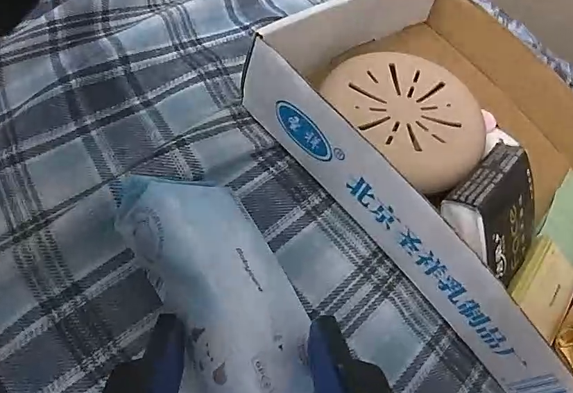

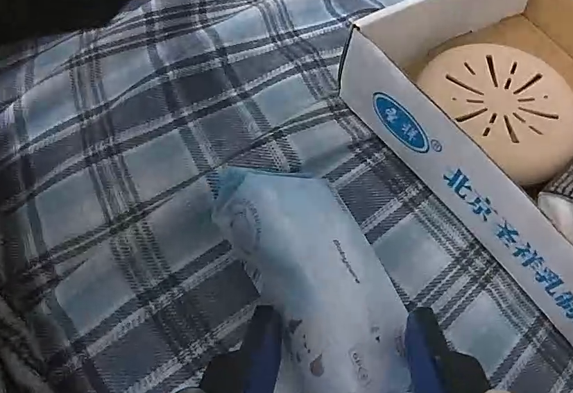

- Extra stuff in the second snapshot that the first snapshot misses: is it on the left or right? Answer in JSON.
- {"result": "left"}
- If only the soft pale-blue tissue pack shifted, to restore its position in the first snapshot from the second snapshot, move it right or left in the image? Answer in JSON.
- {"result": "left"}
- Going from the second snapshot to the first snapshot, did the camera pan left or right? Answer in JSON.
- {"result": "right"}
